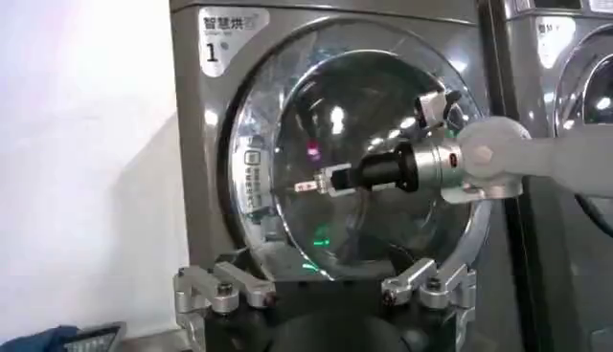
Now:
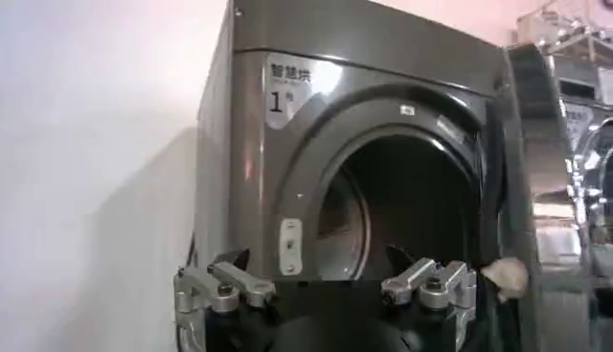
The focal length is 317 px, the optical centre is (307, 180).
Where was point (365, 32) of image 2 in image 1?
out of view
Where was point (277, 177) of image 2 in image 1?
[220, 120]
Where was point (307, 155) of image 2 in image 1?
[249, 98]
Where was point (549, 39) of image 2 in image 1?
out of view
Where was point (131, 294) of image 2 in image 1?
[151, 255]
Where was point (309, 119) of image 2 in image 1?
[246, 62]
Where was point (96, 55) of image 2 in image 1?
[88, 44]
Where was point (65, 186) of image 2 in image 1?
[81, 166]
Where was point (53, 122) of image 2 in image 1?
[61, 111]
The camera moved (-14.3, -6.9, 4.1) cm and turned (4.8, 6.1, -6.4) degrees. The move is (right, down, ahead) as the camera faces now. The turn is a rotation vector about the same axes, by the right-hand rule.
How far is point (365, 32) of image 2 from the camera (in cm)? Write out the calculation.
Same point in image 1: out of view, so can't triangulate
Depth by eye ~ 55.0 cm
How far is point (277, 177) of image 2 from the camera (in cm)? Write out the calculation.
Same point in image 1: (220, 120)
Lens distortion: small
With the camera's turn undone = (220, 120) rotated by (-4.8, -6.1, 6.4) degrees = (190, 134)
Parallax in x = 190 - 277 = -87 px
Pixels from centre = 190 - 307 = -117 px
Depth = (focal length * move right - pixels from centre * move ahead) / parallax = (317 * (-14.3) - (-117) * 4.1) / (-87) = (-4533.1 - (-479.7)) / (-87) = -4053.4 / (-87) = 46.6 cm
